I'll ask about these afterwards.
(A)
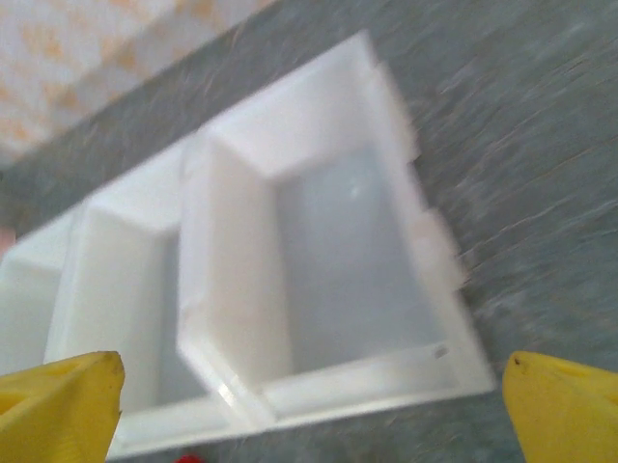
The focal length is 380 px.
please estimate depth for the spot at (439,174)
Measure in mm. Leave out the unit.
236

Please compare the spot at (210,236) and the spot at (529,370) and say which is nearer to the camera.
spot at (529,370)

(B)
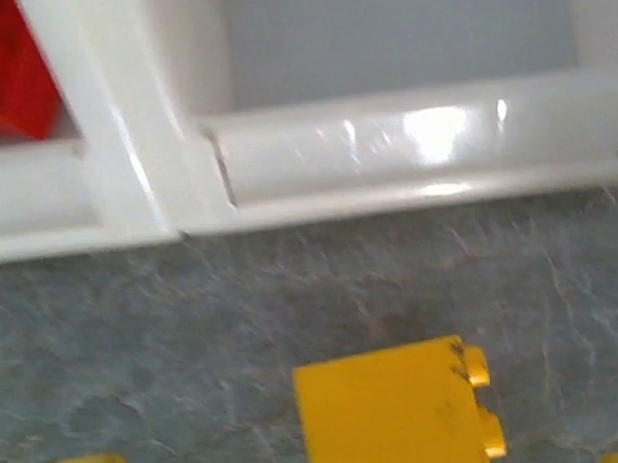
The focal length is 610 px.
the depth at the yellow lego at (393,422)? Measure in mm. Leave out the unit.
128

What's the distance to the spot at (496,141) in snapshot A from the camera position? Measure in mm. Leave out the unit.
224

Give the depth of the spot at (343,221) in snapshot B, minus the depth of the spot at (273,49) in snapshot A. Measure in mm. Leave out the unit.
-213

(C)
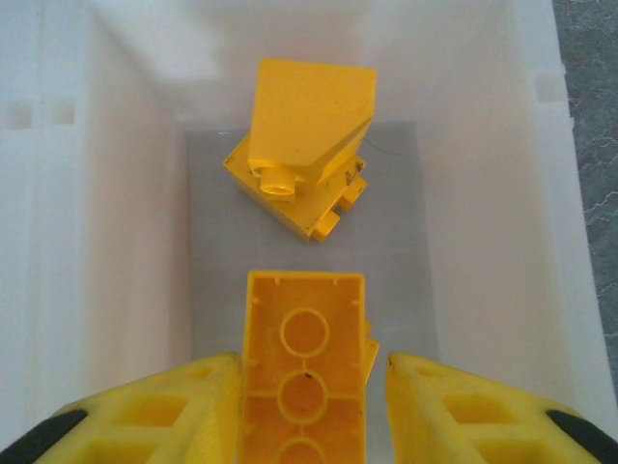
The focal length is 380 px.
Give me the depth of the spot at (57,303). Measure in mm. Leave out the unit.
77

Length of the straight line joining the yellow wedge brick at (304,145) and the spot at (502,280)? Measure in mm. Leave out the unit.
67

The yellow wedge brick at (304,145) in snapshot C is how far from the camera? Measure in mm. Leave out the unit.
97

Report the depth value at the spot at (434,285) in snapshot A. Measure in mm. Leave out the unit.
139

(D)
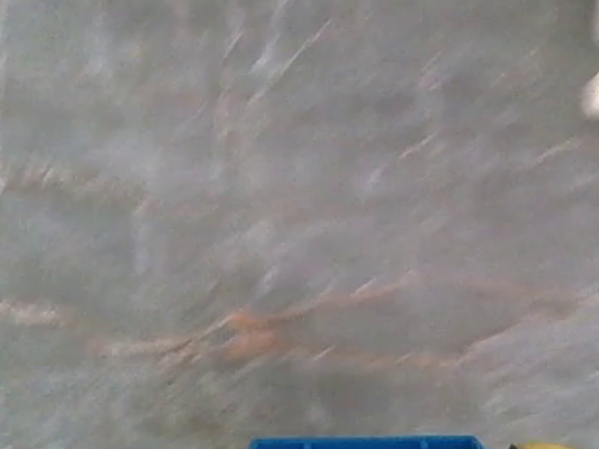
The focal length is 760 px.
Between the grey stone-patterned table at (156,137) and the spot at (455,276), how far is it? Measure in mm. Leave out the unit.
68

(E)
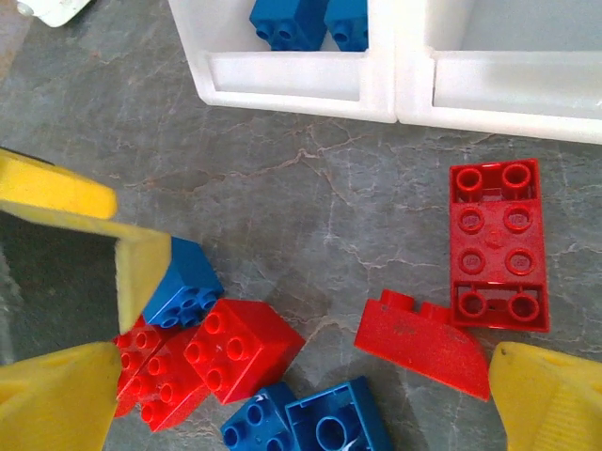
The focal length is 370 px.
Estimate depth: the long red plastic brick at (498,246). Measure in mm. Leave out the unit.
134

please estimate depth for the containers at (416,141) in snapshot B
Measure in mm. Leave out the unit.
126

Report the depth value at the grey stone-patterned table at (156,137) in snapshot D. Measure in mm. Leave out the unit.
158

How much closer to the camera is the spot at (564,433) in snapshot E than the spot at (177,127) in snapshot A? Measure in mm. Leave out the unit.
353

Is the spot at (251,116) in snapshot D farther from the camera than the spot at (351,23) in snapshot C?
Yes.

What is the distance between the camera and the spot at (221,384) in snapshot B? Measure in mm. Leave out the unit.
168

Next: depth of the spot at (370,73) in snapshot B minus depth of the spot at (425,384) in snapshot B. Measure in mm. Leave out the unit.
46

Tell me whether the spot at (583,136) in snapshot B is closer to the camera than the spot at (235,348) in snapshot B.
Yes.

